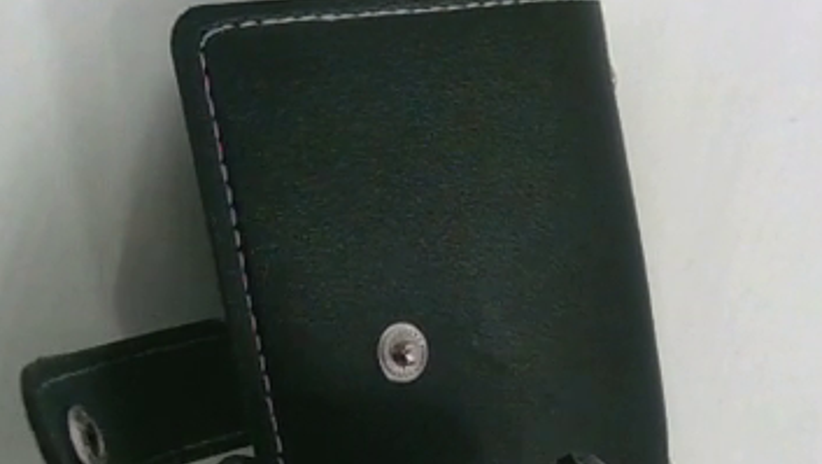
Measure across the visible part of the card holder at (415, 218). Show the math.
Real size: about 9.7 cm
Opposite edges: (27, 392), (648, 309)
Apparent size = sqrt((648 - 27)^2 + (392 - 309)^2) = 627 px
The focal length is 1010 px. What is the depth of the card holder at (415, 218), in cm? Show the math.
Distance from the camera = focal length * real size / apparent size = 1010 * 9.7 / 627 = 15.6 cm
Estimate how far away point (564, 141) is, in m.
0.155
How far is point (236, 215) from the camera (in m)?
0.133
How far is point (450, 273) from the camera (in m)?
0.147
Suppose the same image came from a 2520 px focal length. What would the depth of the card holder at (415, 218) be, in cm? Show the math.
Distance from the camera = focal length * real size / apparent size = 2520 * 9.7 / 627 = 39.0 cm
